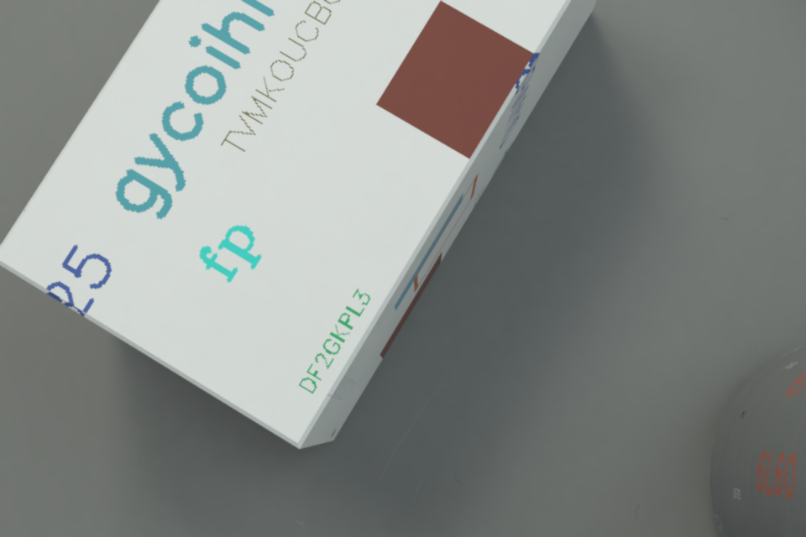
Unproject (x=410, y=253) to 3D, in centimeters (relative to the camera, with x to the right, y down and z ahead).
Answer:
(0.1, -0.3, 21.1)

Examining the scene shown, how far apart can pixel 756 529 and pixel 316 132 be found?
0.126 m

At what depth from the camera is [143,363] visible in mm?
291

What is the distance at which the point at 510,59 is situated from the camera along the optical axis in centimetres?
21.6

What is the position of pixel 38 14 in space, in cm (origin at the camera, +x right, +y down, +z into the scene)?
(-9.8, -6.8, 30.4)

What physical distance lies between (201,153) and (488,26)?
0.196 ft

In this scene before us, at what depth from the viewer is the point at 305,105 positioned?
0.707ft

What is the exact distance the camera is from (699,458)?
0.938 ft

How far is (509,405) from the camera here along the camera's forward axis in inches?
11.35

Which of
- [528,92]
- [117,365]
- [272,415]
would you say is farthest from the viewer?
[117,365]

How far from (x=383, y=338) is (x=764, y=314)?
0.104 metres

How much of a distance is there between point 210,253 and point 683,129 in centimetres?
14.2

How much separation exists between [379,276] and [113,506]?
118 mm

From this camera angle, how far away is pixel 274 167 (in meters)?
0.214

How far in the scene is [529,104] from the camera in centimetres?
27.3

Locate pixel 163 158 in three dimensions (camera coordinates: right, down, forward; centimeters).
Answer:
(-4.5, -2.1, 21.5)

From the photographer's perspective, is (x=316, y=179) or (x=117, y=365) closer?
(x=316, y=179)

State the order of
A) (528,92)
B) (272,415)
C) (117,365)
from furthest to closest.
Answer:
1. (117,365)
2. (528,92)
3. (272,415)

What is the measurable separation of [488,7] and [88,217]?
86mm

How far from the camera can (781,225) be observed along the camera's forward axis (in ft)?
0.962

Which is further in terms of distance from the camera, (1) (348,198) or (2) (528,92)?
(2) (528,92)

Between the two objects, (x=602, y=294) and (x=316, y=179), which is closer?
(x=316, y=179)

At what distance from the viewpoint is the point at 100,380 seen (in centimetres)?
29.1
